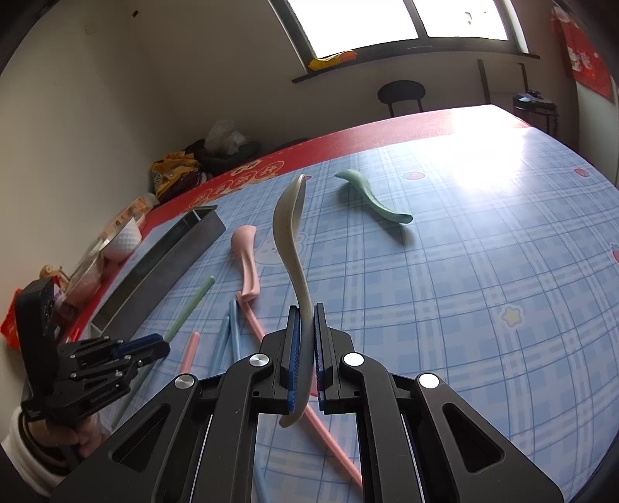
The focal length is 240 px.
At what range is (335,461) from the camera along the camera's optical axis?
0.306ft

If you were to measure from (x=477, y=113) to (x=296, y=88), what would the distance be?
3.230 feet

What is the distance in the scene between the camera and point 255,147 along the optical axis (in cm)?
114.9

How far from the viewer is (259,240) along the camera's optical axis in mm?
290

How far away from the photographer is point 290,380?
2.79 inches

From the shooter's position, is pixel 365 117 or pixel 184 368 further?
pixel 365 117

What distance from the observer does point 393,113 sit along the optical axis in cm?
100.1

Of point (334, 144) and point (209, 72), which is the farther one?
point (209, 72)

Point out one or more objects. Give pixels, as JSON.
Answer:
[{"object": "window", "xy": [367, 23]}]

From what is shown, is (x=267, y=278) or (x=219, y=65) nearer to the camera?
(x=267, y=278)

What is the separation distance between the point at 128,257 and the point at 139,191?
0.63 metres

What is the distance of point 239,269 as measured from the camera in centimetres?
26.0

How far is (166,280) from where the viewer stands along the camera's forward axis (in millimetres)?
287

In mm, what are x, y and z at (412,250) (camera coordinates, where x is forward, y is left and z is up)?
(182, -88, 5)

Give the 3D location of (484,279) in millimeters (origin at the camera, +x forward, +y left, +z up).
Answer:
(134, -126, -15)

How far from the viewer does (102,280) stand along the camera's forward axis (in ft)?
1.66

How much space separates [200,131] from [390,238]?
1493 millimetres

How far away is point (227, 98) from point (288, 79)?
37.3cm
